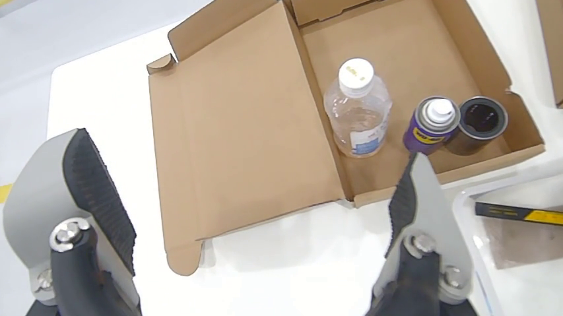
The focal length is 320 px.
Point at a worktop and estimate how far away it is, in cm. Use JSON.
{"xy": [113, 109], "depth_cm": 57.8}
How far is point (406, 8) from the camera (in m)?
0.48
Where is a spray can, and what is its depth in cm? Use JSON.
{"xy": [431, 125], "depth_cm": 32.4}
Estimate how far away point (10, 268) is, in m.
1.48
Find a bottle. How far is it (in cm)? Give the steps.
Position in the image: (358, 109)
Edges: (328, 117), (390, 97)
Apparent size = sqrt((390 - 328)^2 + (117 - 97)^2) = 65 px
Real size: about 6.3 cm
Distance from the camera = focal length * real size / apparent size = 320 * 6.3 / 65 = 31.0 cm
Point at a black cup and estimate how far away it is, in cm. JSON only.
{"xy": [480, 122], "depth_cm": 35.0}
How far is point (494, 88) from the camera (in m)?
0.38
